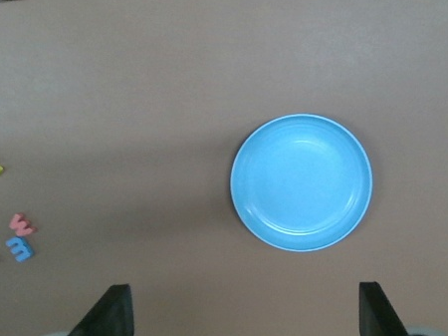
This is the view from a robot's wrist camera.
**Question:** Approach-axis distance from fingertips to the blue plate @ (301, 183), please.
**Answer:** 39.2 centimeters

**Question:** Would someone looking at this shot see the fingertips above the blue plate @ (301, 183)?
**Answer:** no

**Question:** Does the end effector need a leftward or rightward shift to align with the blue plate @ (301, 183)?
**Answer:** right

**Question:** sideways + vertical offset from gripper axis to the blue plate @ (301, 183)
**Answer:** right by 5.7 centimeters / down by 3.8 centimeters

